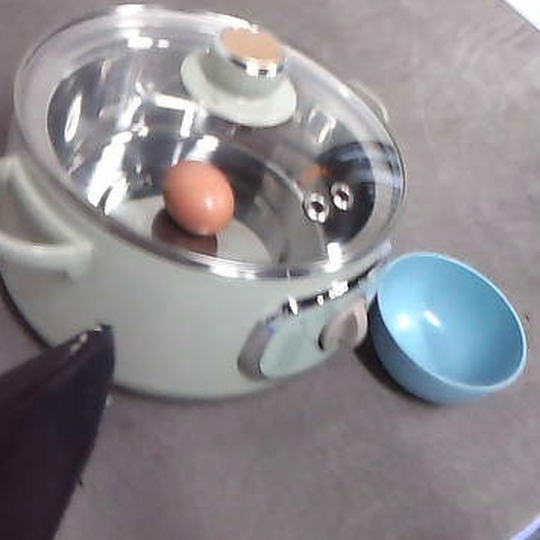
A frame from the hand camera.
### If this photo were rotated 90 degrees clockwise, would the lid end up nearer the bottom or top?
top

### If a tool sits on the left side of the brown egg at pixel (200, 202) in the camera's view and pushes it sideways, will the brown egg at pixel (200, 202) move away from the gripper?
no

